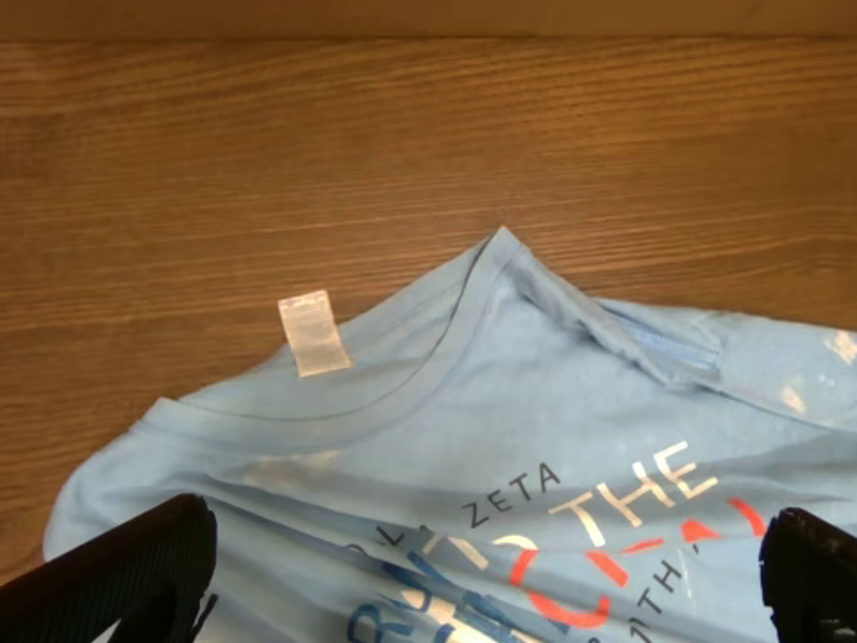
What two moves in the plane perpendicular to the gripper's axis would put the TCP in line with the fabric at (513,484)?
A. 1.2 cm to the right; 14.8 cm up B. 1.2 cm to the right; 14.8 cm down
B. 1.2 cm to the right; 14.8 cm down
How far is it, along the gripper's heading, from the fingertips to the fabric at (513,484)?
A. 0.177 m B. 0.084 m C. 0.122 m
A. 0.177 m
